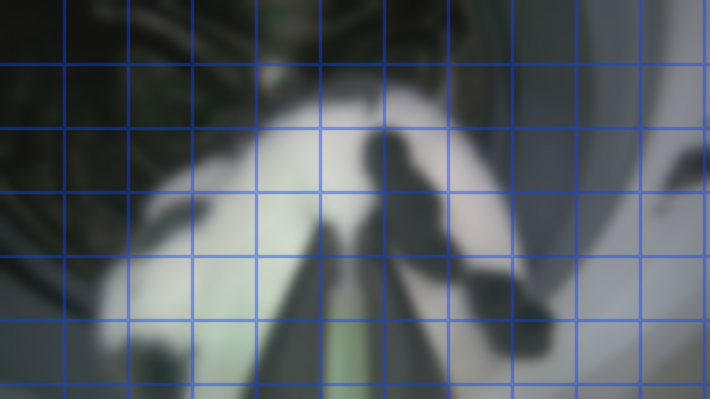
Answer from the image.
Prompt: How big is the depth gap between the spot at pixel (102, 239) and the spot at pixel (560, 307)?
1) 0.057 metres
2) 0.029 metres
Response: 1) 0.057 metres

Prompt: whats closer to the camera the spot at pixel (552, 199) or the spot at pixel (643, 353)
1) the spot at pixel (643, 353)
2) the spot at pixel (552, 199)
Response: 2) the spot at pixel (552, 199)

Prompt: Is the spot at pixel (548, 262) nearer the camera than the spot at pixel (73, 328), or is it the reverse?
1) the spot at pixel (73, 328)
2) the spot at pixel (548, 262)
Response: 2) the spot at pixel (548, 262)

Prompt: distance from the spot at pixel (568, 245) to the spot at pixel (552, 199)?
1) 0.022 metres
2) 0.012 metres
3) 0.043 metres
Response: 1) 0.022 metres

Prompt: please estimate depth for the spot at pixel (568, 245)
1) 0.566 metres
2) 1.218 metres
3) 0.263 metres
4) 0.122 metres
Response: 4) 0.122 metres

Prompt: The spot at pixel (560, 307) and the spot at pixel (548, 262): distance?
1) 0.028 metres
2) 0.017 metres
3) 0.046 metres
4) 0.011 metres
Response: 3) 0.046 metres

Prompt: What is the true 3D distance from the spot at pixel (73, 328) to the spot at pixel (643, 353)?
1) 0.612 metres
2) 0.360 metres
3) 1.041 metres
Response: 2) 0.360 metres

